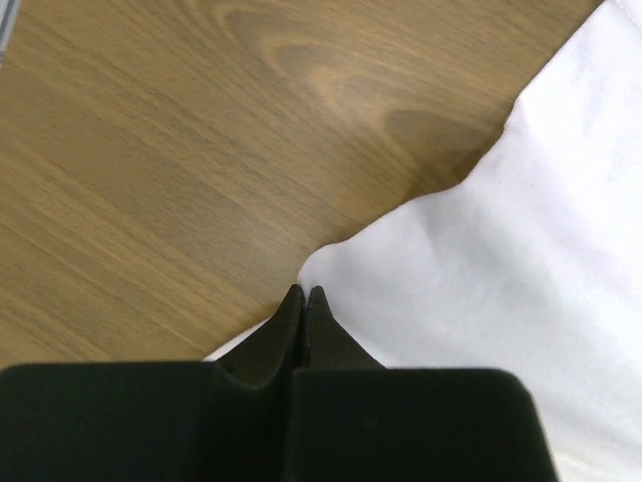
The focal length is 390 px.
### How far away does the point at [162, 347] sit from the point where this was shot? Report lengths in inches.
About 7 in

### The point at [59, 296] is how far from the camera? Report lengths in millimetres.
About 179 mm

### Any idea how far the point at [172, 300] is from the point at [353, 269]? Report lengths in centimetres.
About 8 cm

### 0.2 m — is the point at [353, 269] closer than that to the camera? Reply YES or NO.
YES

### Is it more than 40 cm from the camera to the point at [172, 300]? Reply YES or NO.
NO

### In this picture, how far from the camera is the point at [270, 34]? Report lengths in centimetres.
About 14 cm

